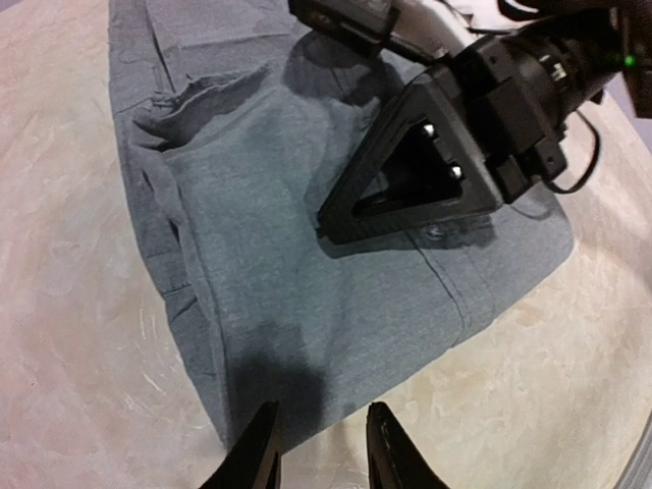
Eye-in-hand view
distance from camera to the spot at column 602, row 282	234 millimeters.
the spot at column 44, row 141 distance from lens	170 millimeters.
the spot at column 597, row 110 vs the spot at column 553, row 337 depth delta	138 millimeters.
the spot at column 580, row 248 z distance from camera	239 millimeters.
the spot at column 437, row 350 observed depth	176 millimeters.
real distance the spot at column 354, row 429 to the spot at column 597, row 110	479 millimeters.
